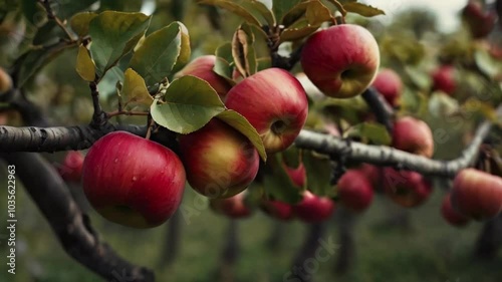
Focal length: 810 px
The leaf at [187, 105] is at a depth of 0.618 m.
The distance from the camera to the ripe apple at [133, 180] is 0.598 m.
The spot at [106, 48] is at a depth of 0.640 m.
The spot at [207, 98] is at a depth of 0.608 m.
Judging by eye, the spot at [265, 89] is 0.641 m from the camera.
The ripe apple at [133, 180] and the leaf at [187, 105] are 0.070 m apart.
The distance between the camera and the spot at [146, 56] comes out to 0.657 m.
